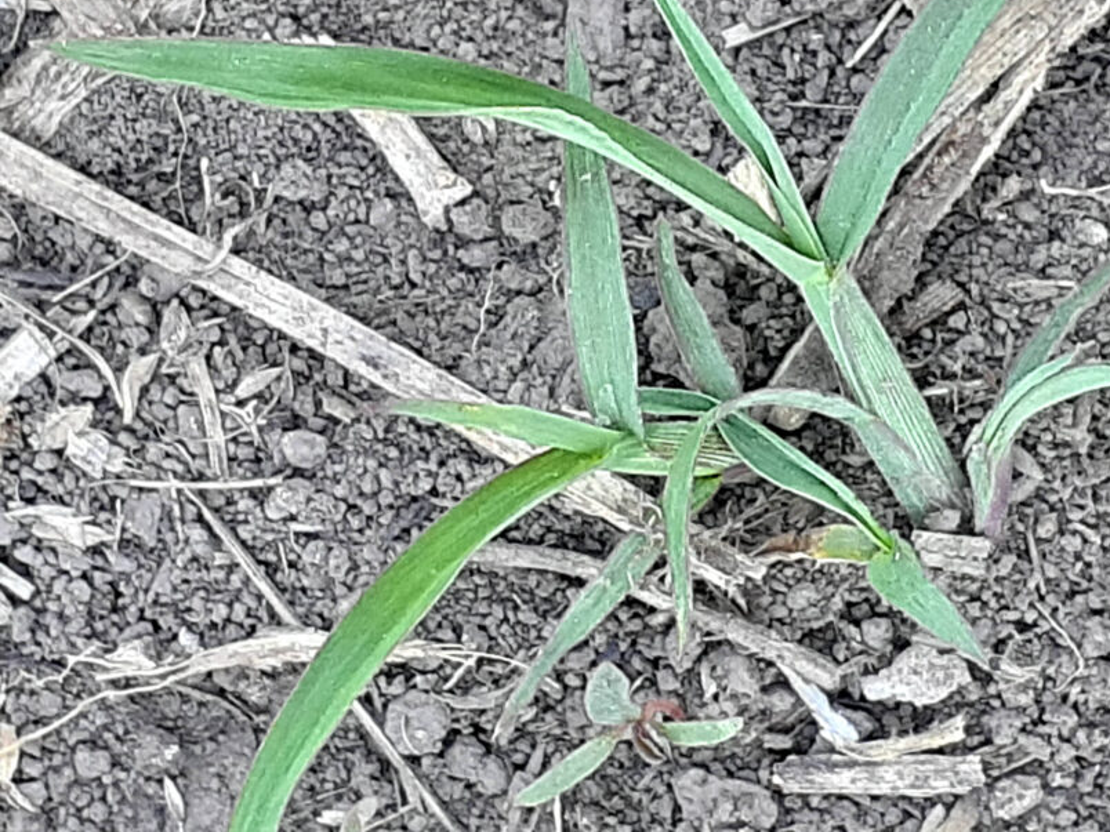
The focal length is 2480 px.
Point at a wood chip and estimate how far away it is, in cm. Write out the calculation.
Position in the image: (878, 777)
Opposite edges: (771, 777), (983, 777)
Size in the image = 983 - 771 = 212 px
Actual size ≈ 2.9 cm
Depth = focal length * actual size / size in the image = 2480 * 2.9 / 212 = 33.9 cm
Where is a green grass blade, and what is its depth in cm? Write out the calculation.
Position in the image: (439, 94)
Opposite edges: (55, 44), (819, 264)
Size in the image = sqrt((819 - 55)^2 + (264 - 44)^2) = 795 px
Actual size ≈ 8.6 cm
Depth = focal length * actual size / size in the image = 2480 * 8.6 / 795 = 26.8 cm
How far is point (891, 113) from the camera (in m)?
0.301
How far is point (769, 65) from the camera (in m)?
0.341
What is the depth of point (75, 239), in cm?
35.1
